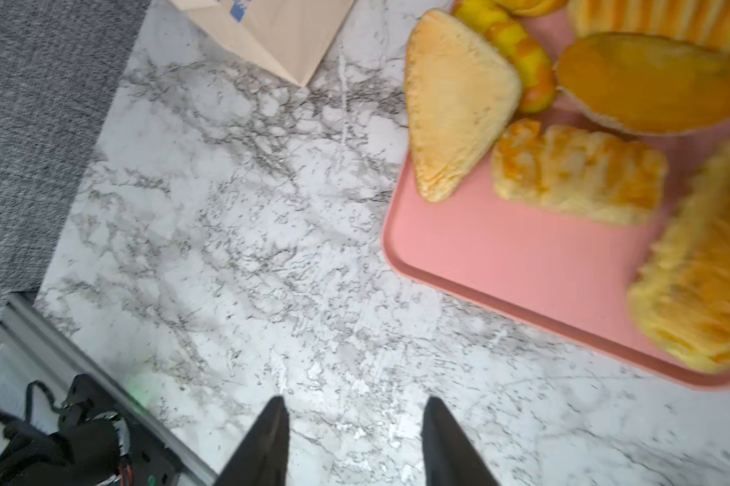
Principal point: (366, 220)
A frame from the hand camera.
1. Report x, y, z in inches for the ridged pastry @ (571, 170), relative to the camera, with axes x right, y down, z forward.
(6.1, -1.2, 10.0)
